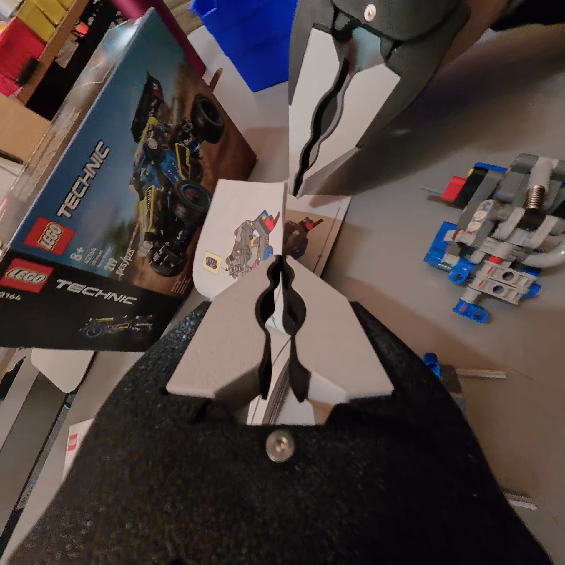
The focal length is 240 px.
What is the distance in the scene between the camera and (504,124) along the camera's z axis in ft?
0.587

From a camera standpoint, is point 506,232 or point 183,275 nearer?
point 506,232

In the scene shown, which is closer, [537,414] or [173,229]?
[537,414]

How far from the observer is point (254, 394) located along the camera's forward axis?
72 mm

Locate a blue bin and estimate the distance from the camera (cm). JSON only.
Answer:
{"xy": [244, 39], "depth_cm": 26.9}

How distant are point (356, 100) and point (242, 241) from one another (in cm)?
11.8

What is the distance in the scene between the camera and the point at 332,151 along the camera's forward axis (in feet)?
0.562

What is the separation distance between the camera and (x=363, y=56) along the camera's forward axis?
0.512ft

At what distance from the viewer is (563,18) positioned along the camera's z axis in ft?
0.495

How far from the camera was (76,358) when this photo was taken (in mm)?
318

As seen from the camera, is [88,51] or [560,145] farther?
[88,51]

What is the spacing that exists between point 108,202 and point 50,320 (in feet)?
0.321

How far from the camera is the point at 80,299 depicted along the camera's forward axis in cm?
18.7

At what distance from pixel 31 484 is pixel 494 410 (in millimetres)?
485

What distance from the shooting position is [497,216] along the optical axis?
11.7 centimetres

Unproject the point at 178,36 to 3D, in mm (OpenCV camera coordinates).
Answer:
(-163, -386, 372)

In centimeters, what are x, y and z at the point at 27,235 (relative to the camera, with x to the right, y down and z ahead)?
(-16.2, -3.0, 15.1)

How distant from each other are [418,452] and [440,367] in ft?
0.395
